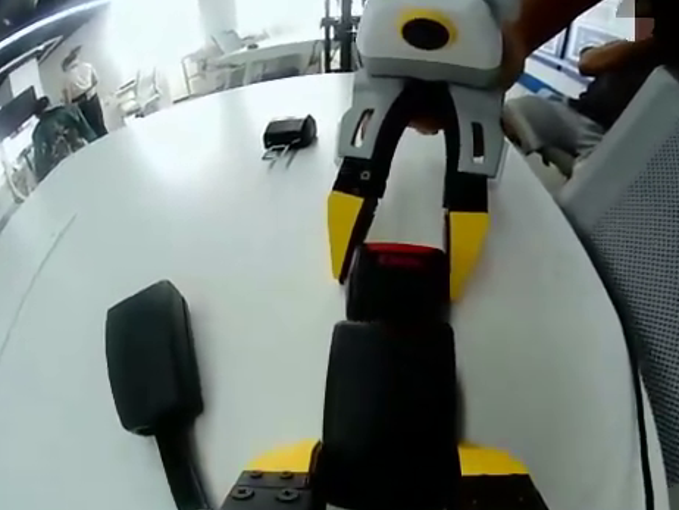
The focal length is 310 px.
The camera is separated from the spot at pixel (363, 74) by 0.175 meters.
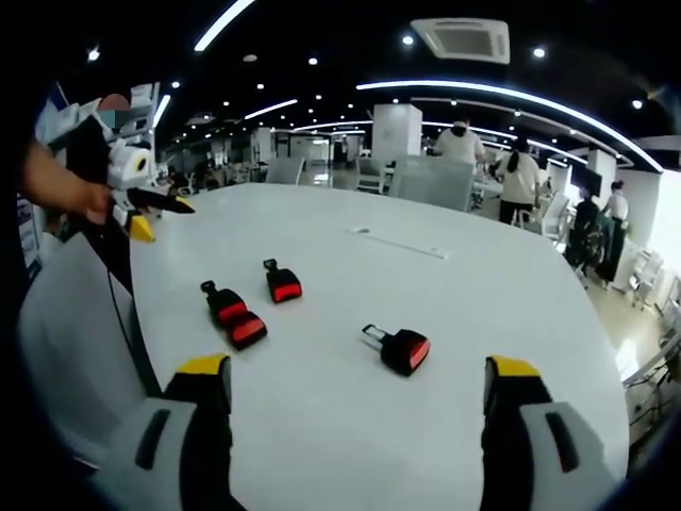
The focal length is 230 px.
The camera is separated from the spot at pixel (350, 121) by 5.725 meters.
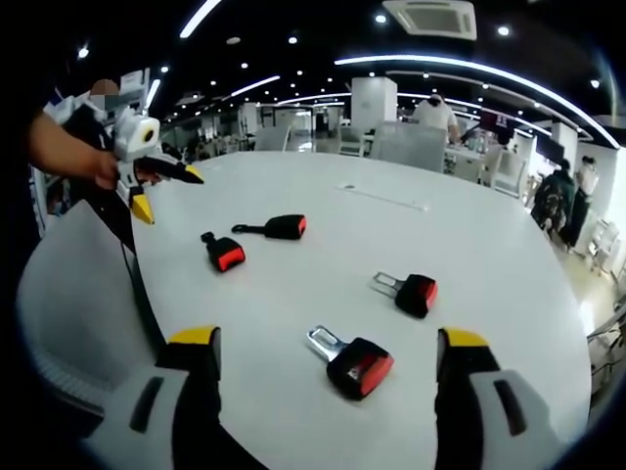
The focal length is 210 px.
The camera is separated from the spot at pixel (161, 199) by 0.674 meters.
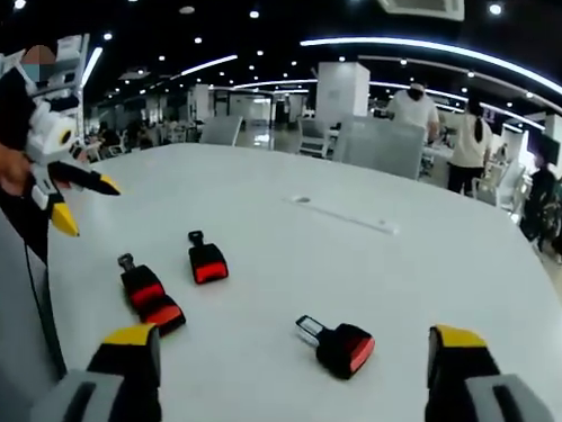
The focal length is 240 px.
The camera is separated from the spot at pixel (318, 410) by 0.151 meters.
